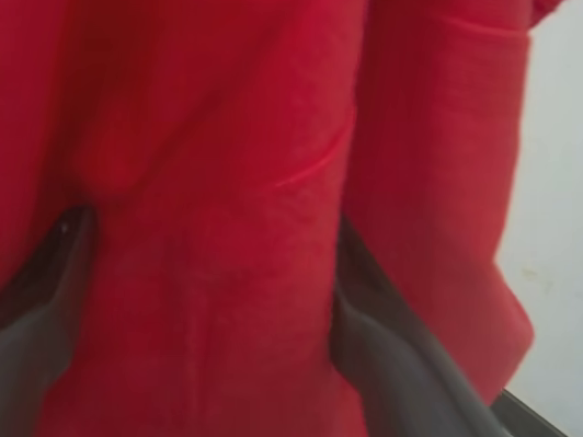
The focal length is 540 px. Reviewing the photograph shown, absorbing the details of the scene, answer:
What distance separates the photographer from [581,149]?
0.525 m

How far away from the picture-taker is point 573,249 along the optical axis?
0.560 m

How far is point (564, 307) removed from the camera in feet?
1.914

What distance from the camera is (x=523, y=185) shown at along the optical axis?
0.572 meters

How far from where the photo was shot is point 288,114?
8.0 cm
